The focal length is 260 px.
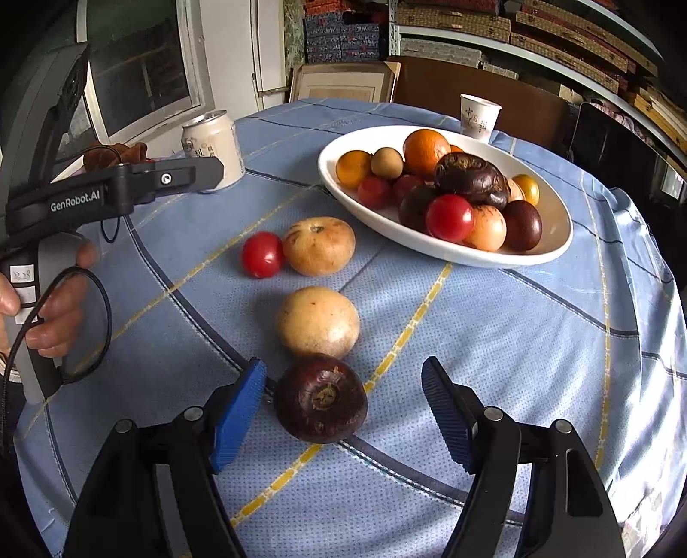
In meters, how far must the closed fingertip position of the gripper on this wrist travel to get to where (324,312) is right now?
0.029

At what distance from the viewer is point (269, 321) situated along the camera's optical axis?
159mm

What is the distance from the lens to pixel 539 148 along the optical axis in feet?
1.197

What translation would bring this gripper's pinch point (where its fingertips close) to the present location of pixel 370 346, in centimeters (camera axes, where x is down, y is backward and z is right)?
(-0.7, -1.7, 1.3)

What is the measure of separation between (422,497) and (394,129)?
363mm

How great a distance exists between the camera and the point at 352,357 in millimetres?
142

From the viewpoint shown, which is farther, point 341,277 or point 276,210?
point 276,210

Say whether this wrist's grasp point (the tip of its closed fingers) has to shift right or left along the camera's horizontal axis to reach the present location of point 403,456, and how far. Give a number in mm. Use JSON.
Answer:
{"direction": "right", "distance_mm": 27}

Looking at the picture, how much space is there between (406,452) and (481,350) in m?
0.075

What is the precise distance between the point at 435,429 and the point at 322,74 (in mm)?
1612

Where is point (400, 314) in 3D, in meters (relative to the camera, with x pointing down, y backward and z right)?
(0.013, -0.160, 0.034)

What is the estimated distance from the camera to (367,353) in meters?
0.144

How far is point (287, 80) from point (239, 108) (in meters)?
0.373

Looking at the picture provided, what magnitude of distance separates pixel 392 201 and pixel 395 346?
0.120 meters

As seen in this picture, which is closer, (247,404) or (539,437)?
(539,437)

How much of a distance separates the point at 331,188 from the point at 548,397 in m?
0.207

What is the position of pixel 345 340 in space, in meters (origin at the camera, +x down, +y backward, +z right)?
(0.024, -0.133, 0.000)

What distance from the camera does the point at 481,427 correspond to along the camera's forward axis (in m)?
0.069

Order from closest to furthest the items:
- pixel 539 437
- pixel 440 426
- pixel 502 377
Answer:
pixel 539 437
pixel 440 426
pixel 502 377

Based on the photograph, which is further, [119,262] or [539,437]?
[119,262]

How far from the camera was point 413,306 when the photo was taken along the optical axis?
0.538 feet

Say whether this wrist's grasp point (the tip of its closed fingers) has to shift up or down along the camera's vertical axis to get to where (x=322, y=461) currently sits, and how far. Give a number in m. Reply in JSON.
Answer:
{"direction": "down", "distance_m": 0.044}

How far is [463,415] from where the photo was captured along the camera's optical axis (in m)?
0.073

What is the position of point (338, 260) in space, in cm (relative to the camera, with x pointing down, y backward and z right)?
(-2.0, -16.1, -0.5)

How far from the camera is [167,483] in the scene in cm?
8.8

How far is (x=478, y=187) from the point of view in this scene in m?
0.137

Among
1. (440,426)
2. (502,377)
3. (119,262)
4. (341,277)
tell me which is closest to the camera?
(440,426)
